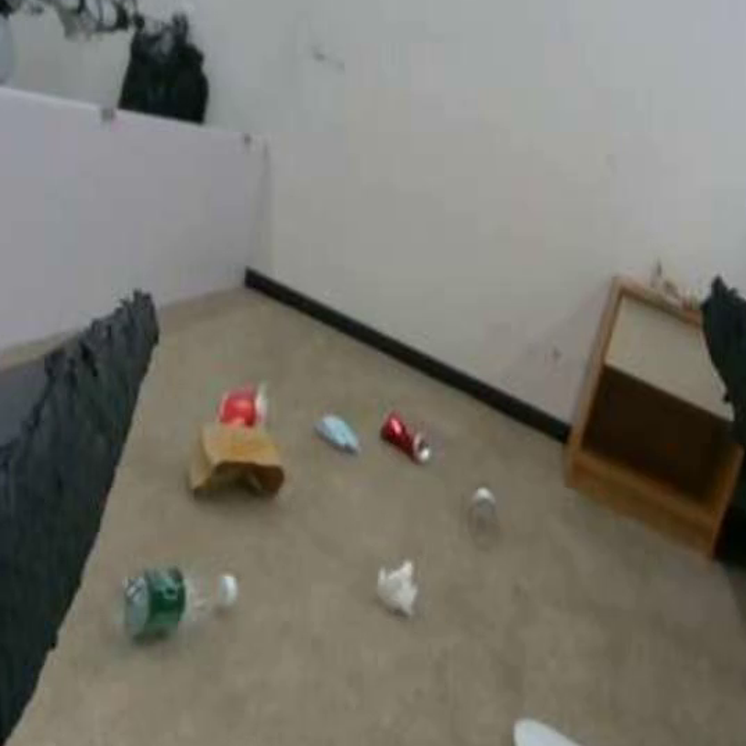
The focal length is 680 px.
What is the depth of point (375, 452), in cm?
162.0
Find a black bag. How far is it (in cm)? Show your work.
Location: (167, 79)
Opposite edges: (130, 58), (202, 72)
Size in pixels = √((202 − 130)² + (72 − 58)²) = 73 px
Actual size ≈ 26.3 cm
Distance = focal length × actual size / size in pixels = 680 × 26.3 / 73 = 245.0 cm
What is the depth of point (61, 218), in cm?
146.0
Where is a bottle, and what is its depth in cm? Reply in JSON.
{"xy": [167, 600], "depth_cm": 86.6}
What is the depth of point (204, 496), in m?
1.20
